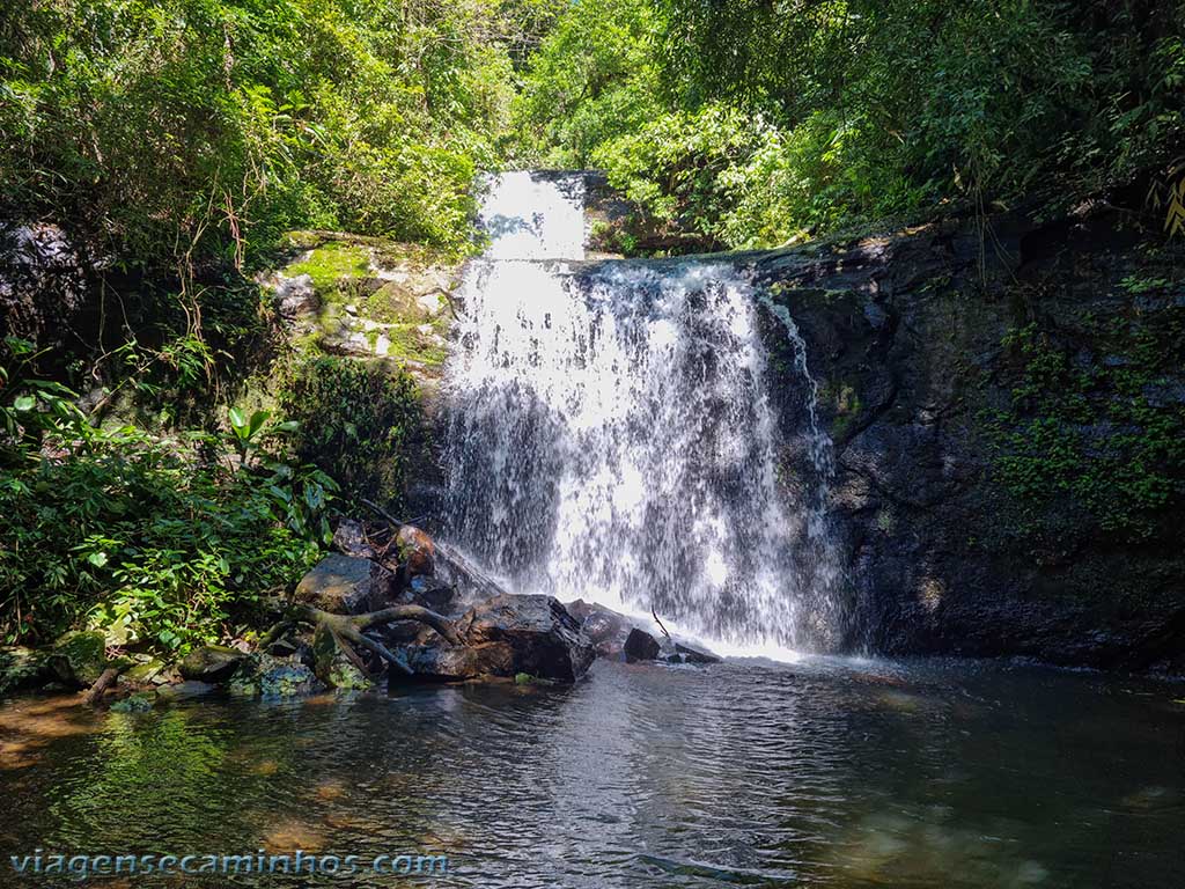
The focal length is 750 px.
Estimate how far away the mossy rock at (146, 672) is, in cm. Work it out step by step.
Edges: (126, 680), (164, 662)
True span: about 32.2 cm
Apparent span = sqrt((164 - 126)^2 + (680 - 662)^2) = 42 px
Depth = focal length * true span / apparent span = 750 * 32.2 / 42 = 575.0 cm
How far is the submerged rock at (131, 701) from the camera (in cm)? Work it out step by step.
Edges: (112, 702), (156, 702)
True span: about 29.9 cm
Apparent span = 156 - 112 = 44 px
Depth = focal length * true span / apparent span = 750 * 29.9 / 44 = 509.7 cm
